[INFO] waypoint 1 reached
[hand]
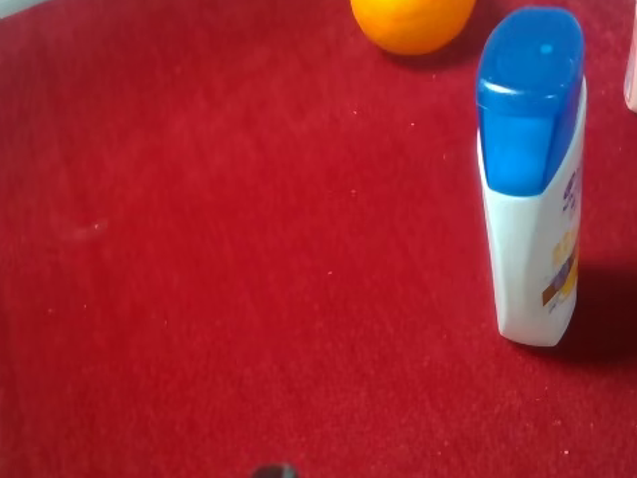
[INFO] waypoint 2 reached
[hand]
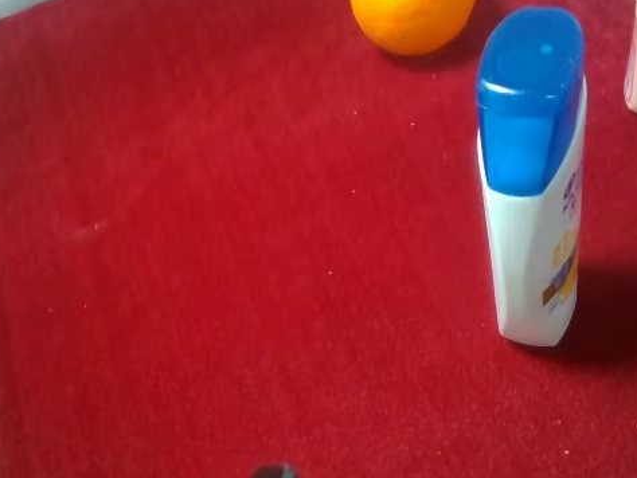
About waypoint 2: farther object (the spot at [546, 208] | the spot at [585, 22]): The spot at [585, 22]
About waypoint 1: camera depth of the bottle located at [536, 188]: 0.27 m
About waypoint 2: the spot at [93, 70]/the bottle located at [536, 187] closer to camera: The bottle located at [536, 187]
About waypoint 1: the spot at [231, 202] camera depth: 0.45 m
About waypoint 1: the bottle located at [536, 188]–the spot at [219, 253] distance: 0.20 m
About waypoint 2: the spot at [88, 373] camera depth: 0.41 m
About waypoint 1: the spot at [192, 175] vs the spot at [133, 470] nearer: The spot at [133, 470]
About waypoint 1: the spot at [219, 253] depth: 0.43 m
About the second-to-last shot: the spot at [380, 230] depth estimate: 0.41 m
